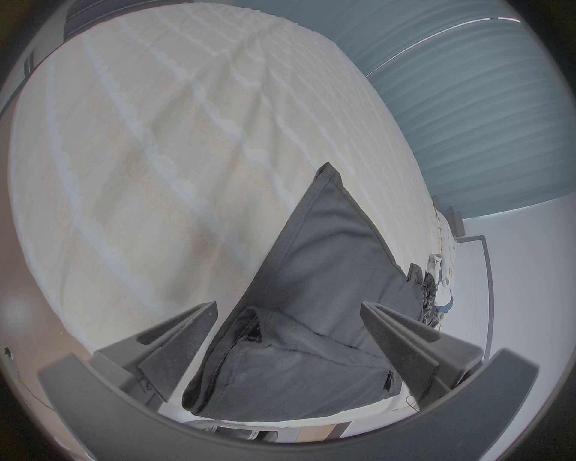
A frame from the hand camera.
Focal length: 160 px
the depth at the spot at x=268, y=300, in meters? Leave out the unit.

0.134

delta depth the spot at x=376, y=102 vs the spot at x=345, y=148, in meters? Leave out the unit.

0.308

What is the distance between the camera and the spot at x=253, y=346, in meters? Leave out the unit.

0.118

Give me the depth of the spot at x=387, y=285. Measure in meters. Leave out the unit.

0.263

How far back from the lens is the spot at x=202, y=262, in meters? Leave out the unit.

0.111

